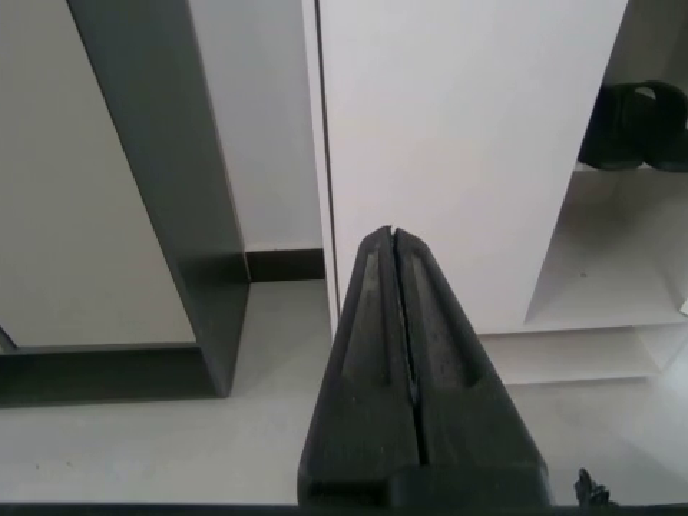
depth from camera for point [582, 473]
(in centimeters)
63.2
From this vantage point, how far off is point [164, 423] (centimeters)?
71.6
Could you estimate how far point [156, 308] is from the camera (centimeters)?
60.9
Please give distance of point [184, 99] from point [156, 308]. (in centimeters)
27.2
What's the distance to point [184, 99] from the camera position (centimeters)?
61.2
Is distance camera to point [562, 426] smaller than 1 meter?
Yes.
